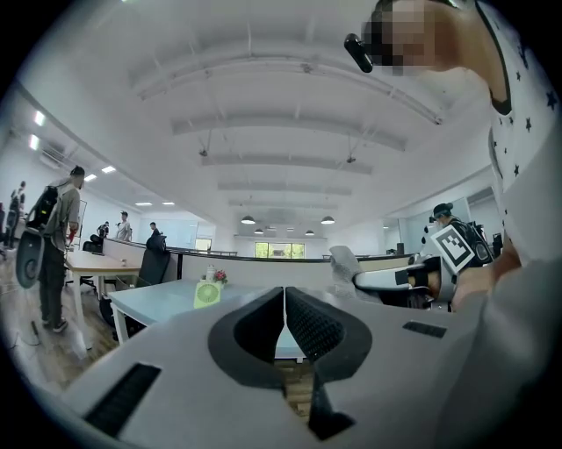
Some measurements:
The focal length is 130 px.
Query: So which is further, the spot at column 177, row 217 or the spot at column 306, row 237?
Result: The spot at column 306, row 237
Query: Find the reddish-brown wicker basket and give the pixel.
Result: Not in this picture
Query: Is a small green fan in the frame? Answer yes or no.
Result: Yes
